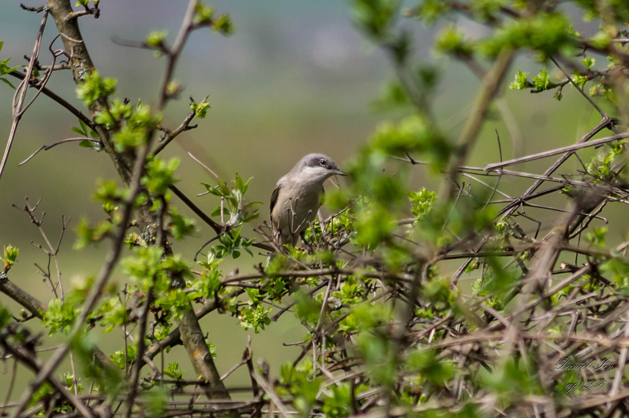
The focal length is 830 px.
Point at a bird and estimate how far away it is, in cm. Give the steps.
Position in the image: (299, 197)
Endpoints: (275, 242), (322, 153)
Size in the image = sqrt((322 - 275)^2 + (242 - 153)^2) = 101 px
Physical size ≈ 7.5 cm
Distance = focal length * physical size / size in the image = 830 * 7.5 / 101 = 61.6 cm
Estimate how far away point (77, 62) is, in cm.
35.8
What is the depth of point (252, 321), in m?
0.365
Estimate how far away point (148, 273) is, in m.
0.275
